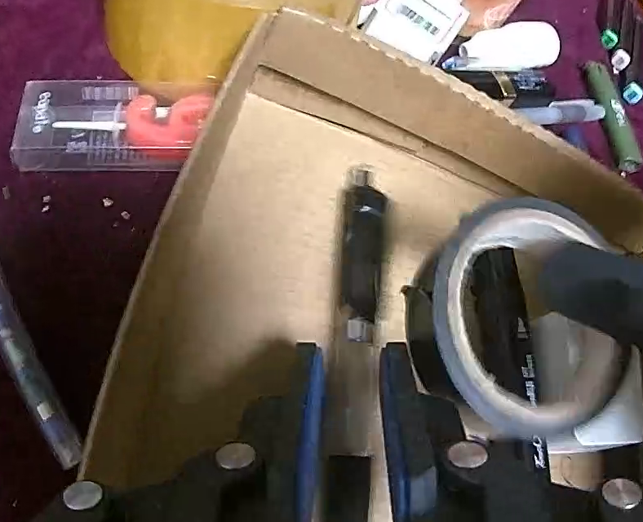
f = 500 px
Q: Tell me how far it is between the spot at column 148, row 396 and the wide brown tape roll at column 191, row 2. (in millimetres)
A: 119
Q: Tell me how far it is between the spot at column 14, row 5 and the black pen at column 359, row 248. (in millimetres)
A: 186
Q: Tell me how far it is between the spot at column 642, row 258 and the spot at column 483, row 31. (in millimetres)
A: 145
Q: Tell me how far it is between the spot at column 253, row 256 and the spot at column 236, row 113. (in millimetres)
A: 49
